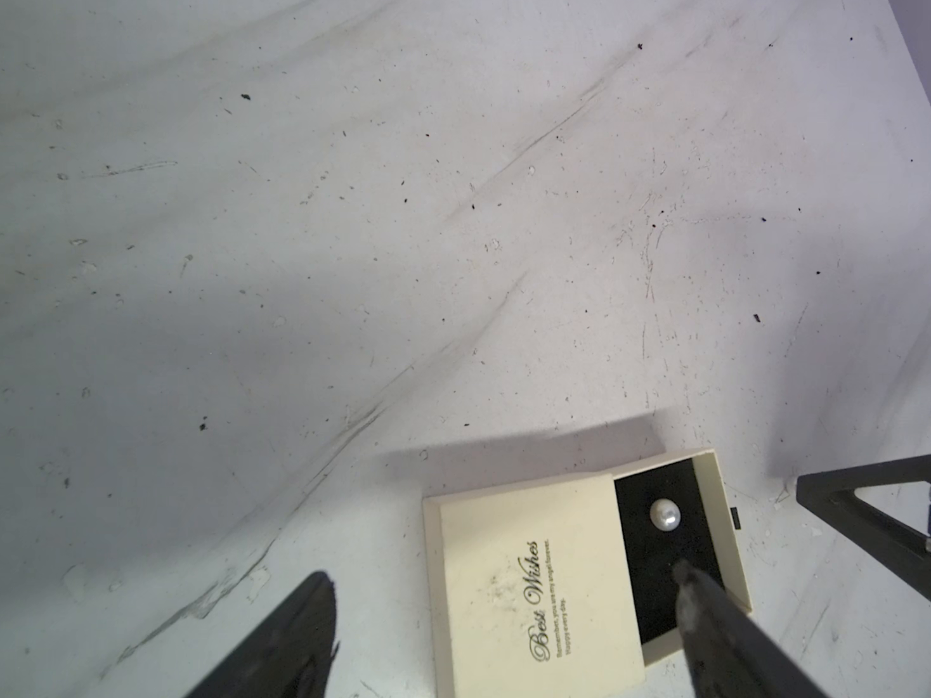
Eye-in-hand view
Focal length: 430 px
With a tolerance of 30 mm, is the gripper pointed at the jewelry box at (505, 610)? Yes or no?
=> No.
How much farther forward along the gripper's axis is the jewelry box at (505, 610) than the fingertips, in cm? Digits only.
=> 4.1
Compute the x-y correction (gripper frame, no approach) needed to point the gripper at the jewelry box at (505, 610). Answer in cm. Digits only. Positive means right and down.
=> -0.3, 6.6
